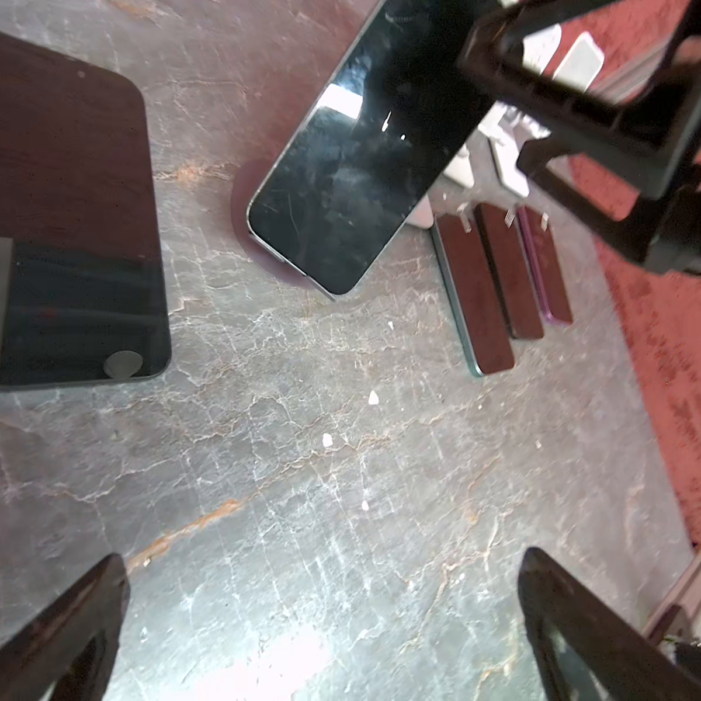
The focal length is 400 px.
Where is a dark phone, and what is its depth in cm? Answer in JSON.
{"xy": [497, 227], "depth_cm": 43.8}
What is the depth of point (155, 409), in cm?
17.8
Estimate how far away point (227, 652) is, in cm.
16.9
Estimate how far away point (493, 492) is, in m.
0.316
